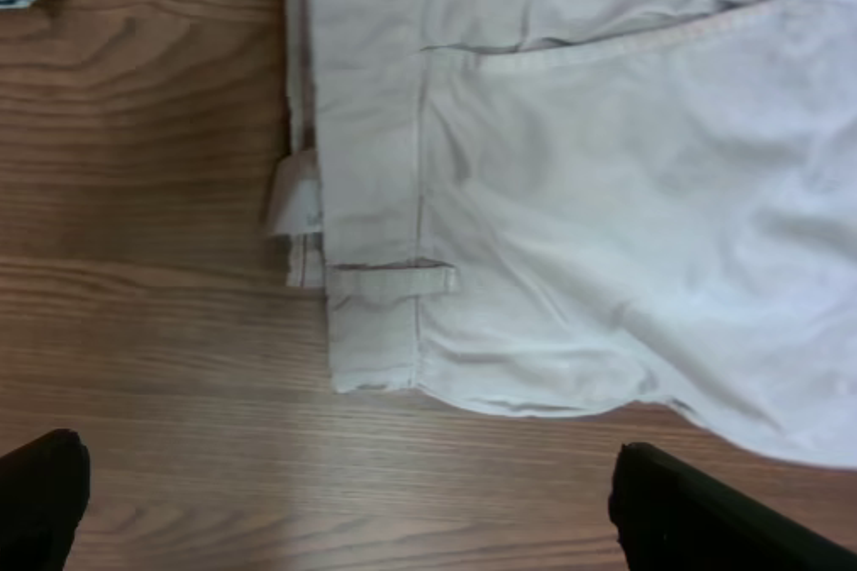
[INFO] distance from fingertips to the cloth seen at (607, 122): 24.3 cm.
